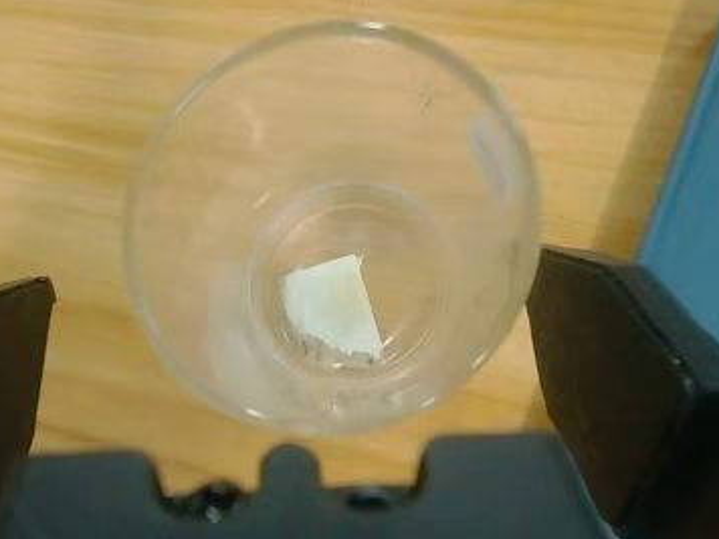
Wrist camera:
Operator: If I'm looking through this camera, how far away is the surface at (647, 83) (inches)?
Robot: 8 inches
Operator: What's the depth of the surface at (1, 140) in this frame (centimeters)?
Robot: 21 centimeters
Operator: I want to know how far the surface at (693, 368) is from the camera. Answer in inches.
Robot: 3 inches
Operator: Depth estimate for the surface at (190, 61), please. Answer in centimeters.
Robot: 21 centimeters
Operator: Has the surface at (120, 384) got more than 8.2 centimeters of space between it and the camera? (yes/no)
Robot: yes
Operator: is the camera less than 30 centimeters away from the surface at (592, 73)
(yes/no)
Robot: yes
